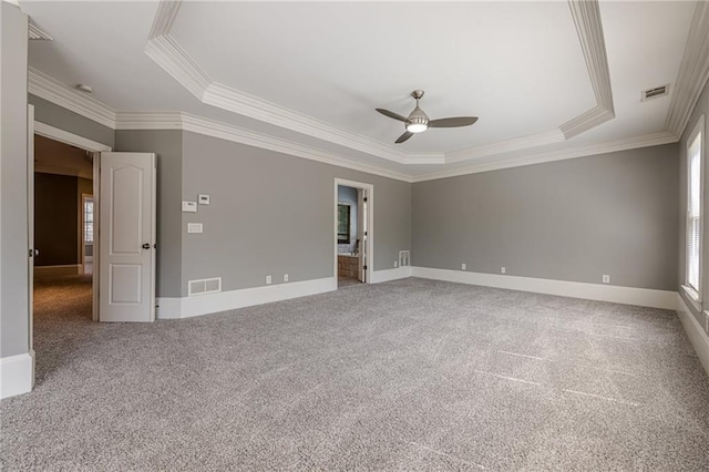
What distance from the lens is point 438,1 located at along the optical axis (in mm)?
2305

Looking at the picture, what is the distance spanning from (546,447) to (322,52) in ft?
11.1

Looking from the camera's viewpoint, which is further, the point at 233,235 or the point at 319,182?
the point at 319,182

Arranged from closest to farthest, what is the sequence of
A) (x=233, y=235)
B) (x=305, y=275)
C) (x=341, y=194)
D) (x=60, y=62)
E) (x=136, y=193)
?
(x=60, y=62), (x=136, y=193), (x=233, y=235), (x=305, y=275), (x=341, y=194)

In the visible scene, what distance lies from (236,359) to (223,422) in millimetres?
967

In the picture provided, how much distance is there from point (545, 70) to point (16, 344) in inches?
199

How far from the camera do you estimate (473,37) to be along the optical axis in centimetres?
271

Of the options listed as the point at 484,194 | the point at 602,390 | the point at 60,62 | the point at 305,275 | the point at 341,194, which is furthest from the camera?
the point at 341,194

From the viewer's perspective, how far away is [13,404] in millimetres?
2016

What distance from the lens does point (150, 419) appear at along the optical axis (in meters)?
1.88

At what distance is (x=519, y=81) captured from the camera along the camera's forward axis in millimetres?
3473

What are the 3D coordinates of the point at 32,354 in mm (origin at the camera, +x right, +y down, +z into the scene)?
(-2335, 856, 2275)

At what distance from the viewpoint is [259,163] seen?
196 inches

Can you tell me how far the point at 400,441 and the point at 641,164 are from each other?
5757mm

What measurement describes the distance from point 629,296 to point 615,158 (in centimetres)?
223

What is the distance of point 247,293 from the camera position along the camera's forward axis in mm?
4789

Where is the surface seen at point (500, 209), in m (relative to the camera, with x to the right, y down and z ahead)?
(2.98, -0.53, 6.41)

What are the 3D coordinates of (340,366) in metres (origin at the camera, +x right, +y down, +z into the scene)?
(-0.12, 1.10, 2.65)

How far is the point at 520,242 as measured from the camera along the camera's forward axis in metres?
6.15

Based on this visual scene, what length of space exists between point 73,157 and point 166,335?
19.7 ft

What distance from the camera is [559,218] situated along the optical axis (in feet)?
18.6

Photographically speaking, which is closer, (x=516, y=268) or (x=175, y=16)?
(x=175, y=16)

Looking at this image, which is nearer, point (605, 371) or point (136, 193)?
point (605, 371)
